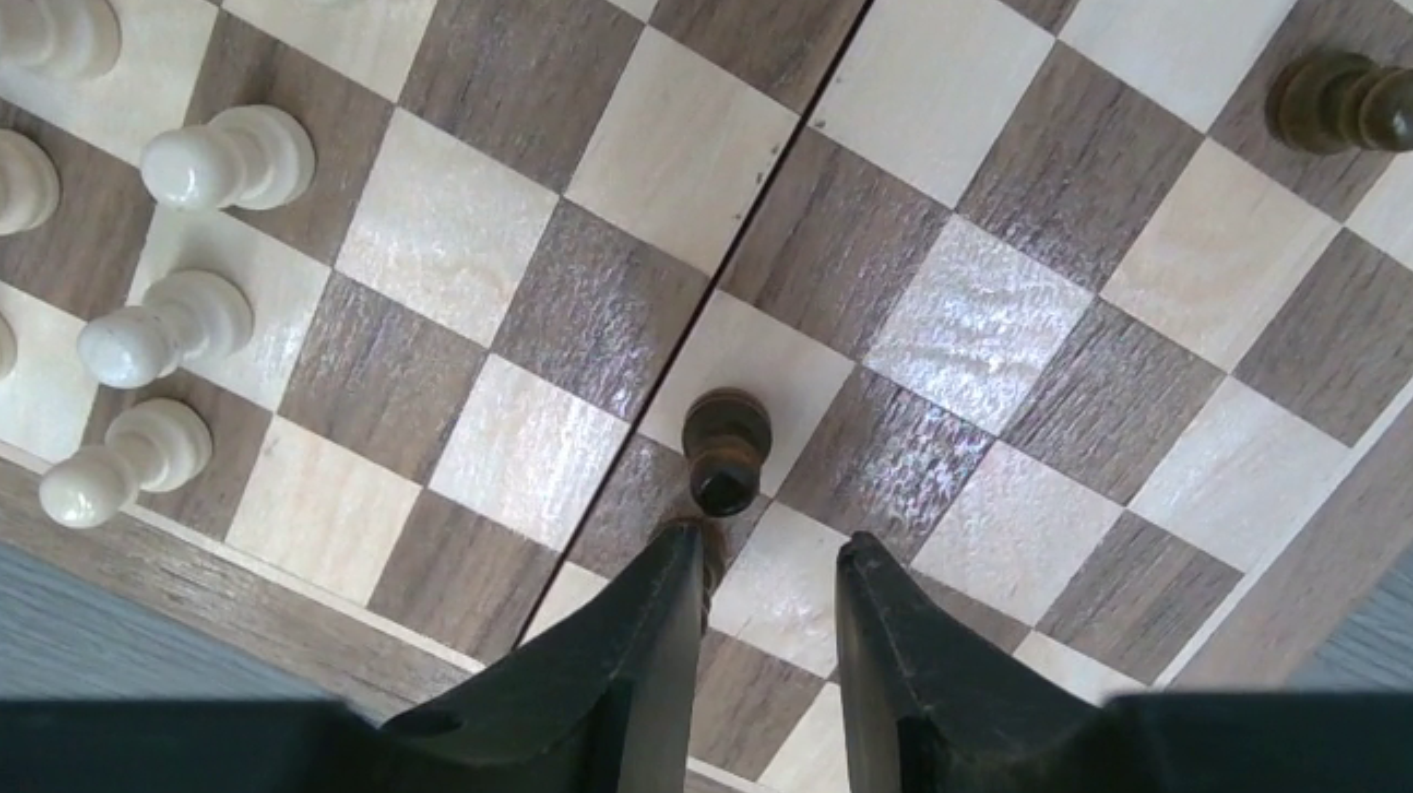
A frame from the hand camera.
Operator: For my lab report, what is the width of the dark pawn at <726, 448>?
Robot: Approximately 1.5cm.
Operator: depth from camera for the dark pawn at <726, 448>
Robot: The depth is 15.6cm.
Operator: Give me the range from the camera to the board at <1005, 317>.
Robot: Looks like 16.5cm.
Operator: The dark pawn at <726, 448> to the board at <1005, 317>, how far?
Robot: roughly 5.4cm
